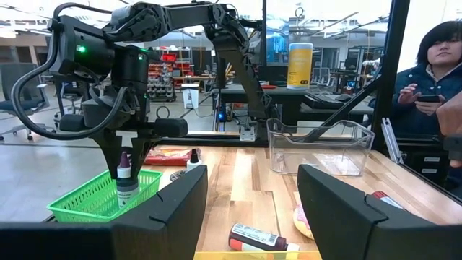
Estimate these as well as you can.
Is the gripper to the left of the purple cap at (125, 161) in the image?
No
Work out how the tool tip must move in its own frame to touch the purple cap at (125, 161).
Left 186mm; down 118mm; forward 241mm
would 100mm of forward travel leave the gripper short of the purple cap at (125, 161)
Yes
